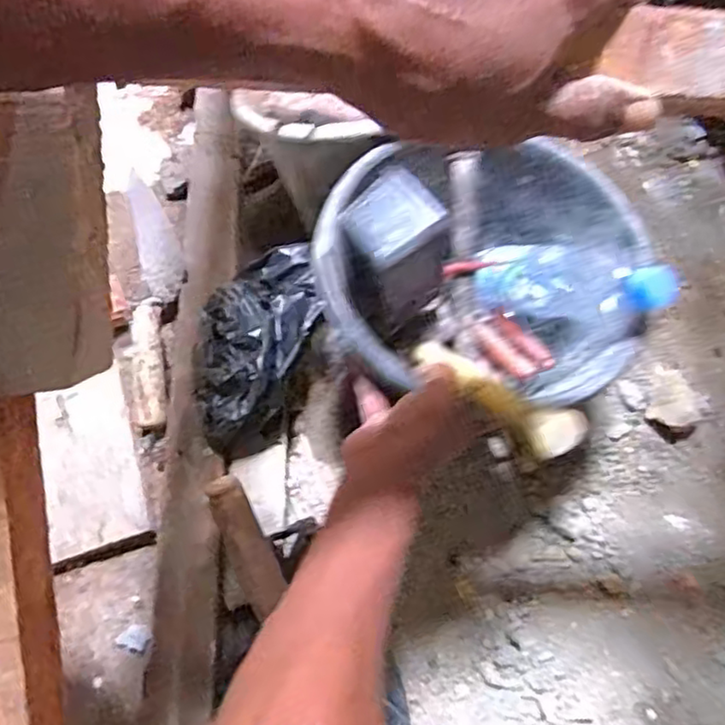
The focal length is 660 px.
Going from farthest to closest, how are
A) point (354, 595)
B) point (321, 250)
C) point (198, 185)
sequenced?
point (198, 185) > point (321, 250) > point (354, 595)

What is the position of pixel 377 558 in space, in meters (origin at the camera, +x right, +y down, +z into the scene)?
(0.009, 0.115, 0.386)

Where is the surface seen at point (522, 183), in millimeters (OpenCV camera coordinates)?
(155, -173, 637)

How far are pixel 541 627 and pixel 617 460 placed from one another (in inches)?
7.40

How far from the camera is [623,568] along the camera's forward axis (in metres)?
0.645

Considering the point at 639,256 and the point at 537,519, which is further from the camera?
the point at 537,519

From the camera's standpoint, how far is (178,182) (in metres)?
0.787

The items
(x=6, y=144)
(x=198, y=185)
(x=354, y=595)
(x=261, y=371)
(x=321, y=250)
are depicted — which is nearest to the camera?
(x=6, y=144)

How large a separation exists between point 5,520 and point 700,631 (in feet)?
2.013

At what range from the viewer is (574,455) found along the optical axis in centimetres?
68.5

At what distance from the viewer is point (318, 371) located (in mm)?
711

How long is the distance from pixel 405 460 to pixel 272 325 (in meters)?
0.236

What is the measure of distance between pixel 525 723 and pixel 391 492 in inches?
12.54

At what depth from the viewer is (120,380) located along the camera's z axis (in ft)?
2.287

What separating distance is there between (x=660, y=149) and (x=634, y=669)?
612 millimetres

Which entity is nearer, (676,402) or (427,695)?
(427,695)

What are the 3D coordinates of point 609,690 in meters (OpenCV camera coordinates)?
(0.227, 0.302, 0.608)

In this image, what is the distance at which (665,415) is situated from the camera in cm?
68.1

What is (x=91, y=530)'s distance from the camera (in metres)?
0.627

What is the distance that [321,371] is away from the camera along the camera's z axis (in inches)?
28.05

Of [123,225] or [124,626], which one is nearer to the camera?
[124,626]

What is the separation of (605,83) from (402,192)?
28.7 centimetres

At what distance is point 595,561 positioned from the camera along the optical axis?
0.646 m
